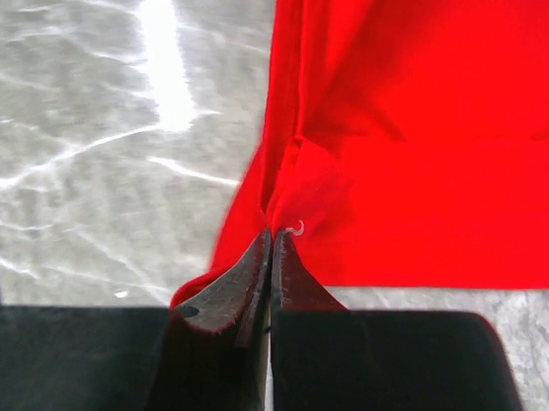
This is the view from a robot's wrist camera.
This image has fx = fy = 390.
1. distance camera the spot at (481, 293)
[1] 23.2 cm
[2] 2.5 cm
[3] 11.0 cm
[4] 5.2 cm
[1]
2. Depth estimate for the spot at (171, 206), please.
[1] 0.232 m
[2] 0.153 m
[1]
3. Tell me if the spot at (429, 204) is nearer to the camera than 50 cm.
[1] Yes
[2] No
[1]
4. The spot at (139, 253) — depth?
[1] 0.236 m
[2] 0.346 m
[1]
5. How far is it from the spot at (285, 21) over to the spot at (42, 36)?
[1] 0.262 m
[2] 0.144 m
[2]
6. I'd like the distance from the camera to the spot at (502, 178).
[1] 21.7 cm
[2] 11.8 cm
[1]
